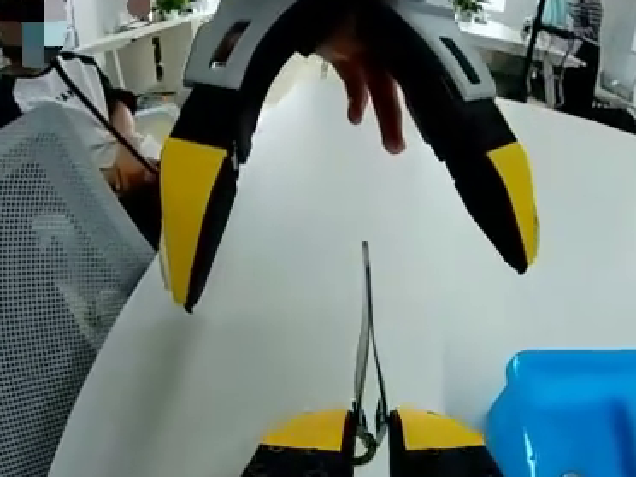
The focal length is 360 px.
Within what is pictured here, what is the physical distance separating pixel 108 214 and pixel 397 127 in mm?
229

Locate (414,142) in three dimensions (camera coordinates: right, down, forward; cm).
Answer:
(12.2, -12.5, 44.5)

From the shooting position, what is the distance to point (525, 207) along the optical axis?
0.397ft

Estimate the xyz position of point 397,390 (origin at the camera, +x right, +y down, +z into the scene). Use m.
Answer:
(0.044, 0.089, 0.194)

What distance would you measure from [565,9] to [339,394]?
1944 mm

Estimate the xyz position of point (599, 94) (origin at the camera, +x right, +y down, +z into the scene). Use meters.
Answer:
(2.022, -1.109, 1.920)

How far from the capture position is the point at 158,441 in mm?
170

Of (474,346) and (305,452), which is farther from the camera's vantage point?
(474,346)

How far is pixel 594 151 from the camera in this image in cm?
46.9

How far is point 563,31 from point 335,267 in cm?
180.8

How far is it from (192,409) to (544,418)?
0.686ft

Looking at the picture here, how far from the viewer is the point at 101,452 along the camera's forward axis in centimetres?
15.9

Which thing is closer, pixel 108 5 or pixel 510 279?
pixel 510 279

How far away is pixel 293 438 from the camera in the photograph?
0.282ft

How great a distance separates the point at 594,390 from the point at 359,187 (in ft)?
0.914

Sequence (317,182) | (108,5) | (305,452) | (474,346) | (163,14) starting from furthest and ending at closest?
(108,5) > (163,14) > (317,182) > (474,346) > (305,452)

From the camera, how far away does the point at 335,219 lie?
1.048 ft

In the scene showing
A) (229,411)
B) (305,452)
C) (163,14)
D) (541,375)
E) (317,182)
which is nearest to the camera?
(305,452)

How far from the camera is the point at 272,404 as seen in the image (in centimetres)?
19.1

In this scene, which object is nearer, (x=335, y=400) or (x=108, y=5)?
(x=335, y=400)

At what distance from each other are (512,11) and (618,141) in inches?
144.49

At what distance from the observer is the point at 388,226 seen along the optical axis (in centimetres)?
31.2

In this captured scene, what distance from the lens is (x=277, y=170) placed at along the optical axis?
0.391 metres
